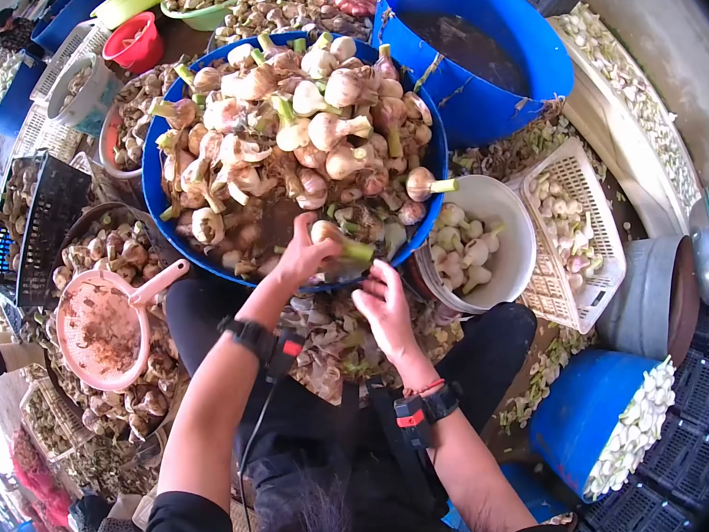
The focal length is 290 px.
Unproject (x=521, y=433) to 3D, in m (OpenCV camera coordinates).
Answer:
(0.771, 0.755, 0.990)

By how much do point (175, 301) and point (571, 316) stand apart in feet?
3.352

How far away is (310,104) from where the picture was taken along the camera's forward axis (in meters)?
0.389

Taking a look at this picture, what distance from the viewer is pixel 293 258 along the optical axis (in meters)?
0.393

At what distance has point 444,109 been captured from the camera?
2.184 ft

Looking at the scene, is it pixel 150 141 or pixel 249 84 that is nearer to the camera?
pixel 249 84

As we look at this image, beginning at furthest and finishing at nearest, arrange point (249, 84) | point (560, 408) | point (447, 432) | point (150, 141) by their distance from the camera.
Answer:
point (560, 408) > point (150, 141) > point (249, 84) > point (447, 432)

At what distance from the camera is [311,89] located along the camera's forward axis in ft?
1.239

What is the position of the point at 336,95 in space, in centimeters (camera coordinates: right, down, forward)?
(-2.2, -24.5, 36.6)

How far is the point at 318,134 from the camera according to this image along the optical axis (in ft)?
1.273

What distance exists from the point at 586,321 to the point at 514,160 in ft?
1.984

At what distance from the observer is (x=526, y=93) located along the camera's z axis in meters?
0.769

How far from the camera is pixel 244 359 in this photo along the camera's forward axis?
30.2 cm

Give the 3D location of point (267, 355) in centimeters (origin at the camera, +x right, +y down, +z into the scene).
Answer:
(-10.8, 11.3, 34.1)

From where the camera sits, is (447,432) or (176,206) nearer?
(447,432)

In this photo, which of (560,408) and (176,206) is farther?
(560,408)

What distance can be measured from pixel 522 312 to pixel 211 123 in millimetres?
669

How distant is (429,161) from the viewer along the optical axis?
55.3cm

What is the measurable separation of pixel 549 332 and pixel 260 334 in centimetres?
117.2

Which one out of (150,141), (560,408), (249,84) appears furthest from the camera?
(560,408)

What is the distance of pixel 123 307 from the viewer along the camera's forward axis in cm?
44.6

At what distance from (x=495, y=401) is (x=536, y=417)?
837 millimetres

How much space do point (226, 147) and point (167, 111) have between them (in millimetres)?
180
